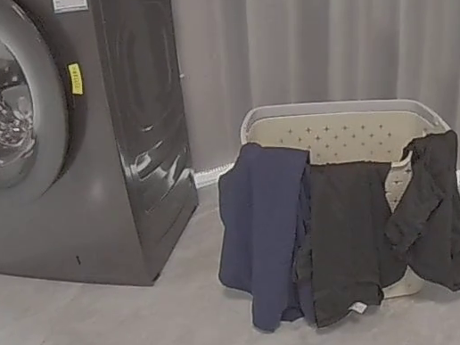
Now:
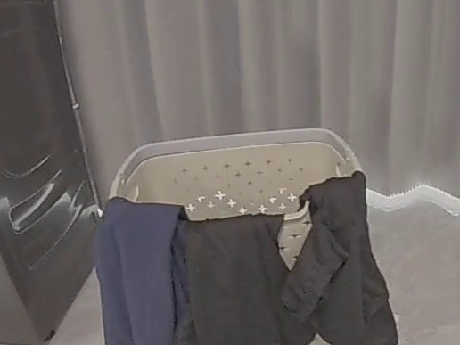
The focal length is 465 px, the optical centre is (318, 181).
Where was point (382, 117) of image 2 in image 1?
[450, 99]
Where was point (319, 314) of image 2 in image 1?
[415, 248]
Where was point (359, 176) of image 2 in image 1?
[452, 134]
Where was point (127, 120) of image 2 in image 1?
[220, 96]
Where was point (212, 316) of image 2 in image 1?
[327, 246]
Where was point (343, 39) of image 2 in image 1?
[420, 28]
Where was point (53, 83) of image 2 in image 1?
[167, 53]
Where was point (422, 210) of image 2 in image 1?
out of view
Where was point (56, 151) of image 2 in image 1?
[168, 113]
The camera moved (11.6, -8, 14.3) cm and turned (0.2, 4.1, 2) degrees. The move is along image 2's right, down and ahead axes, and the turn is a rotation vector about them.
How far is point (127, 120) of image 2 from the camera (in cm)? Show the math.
In image 1: (220, 96)
Lens distortion: too large to triangulate
Estimated depth: about 122.7 cm
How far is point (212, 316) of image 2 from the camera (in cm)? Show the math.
In image 1: (327, 246)
Lens distortion: too large to triangulate
Estimated depth: about 64.6 cm
